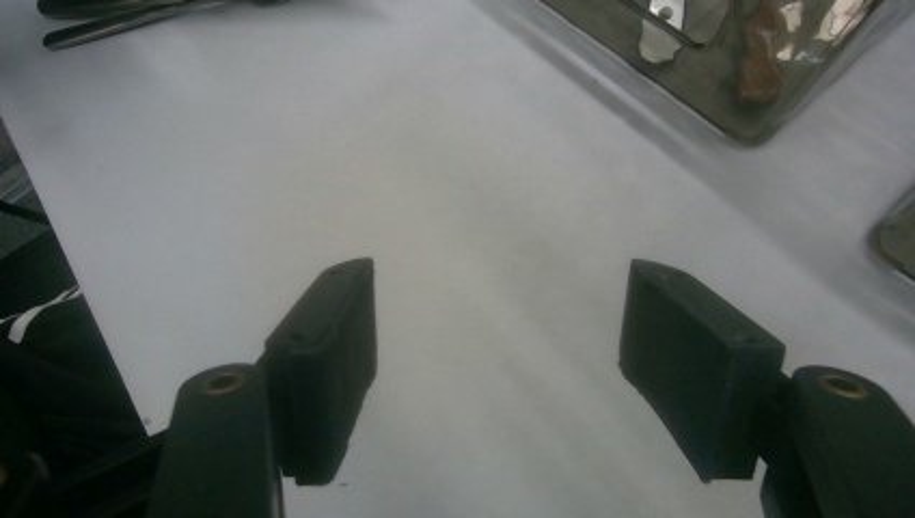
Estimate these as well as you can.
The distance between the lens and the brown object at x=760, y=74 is 16.5 cm.
